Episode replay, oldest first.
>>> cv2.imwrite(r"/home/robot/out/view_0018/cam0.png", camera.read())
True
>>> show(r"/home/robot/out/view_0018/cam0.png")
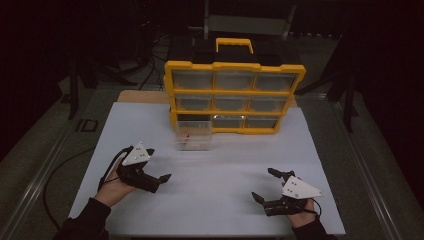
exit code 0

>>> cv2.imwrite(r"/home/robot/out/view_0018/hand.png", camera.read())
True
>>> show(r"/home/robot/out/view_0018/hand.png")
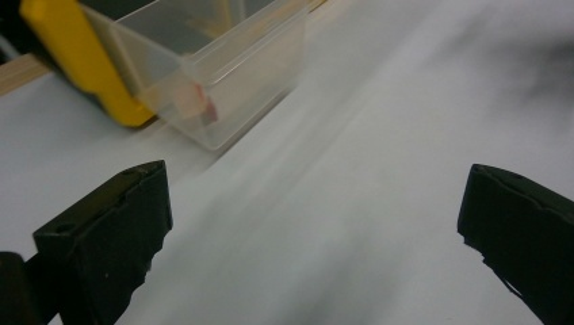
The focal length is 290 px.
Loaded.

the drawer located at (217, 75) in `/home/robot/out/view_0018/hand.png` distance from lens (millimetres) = 171
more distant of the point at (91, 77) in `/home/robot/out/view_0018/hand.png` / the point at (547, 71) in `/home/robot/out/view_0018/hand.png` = point at (547, 71) in `/home/robot/out/view_0018/hand.png`
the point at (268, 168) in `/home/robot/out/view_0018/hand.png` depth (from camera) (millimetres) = 232
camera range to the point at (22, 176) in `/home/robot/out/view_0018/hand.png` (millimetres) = 227
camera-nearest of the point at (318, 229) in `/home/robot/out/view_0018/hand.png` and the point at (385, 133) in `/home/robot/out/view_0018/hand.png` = point at (318, 229) in `/home/robot/out/view_0018/hand.png`
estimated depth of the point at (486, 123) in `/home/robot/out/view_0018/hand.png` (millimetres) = 260
